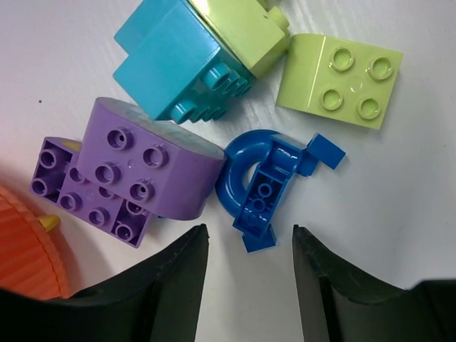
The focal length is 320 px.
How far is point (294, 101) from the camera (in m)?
0.140
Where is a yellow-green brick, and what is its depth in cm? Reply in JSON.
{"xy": [337, 79], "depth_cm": 13.2}
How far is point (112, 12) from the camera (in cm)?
15.4
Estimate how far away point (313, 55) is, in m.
0.132
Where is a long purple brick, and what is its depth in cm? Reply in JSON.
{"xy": [156, 164], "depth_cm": 12.9}
